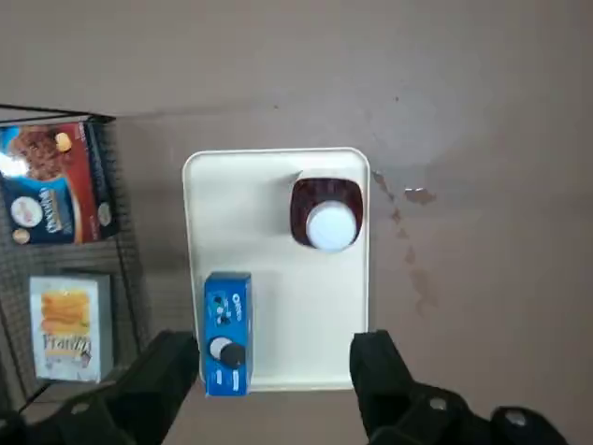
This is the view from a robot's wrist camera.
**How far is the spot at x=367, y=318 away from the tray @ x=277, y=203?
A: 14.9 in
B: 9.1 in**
B: 9.1 in

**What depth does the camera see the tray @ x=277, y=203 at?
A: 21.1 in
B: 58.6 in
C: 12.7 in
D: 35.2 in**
A: 21.1 in

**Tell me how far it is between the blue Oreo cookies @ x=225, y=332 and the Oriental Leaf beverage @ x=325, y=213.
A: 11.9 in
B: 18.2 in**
A: 11.9 in

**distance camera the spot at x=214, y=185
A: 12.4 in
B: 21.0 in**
B: 21.0 in

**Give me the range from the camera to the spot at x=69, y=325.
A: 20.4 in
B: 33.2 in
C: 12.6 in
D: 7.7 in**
A: 20.4 in

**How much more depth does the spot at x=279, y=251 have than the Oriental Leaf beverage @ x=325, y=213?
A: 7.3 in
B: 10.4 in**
B: 10.4 in

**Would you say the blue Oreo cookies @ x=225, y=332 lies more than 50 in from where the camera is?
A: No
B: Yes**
A: No

